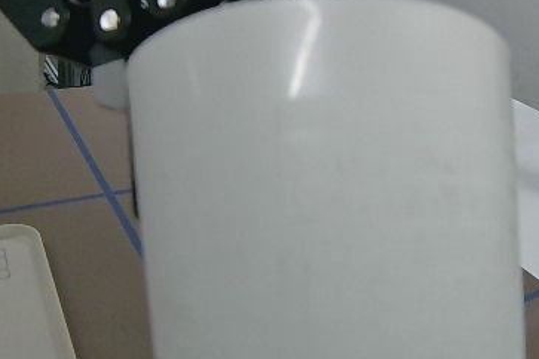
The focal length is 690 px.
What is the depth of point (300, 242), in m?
0.117
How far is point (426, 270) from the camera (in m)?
0.122
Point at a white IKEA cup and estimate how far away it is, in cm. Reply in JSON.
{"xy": [322, 135], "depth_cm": 11.8}
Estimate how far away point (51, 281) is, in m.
0.702
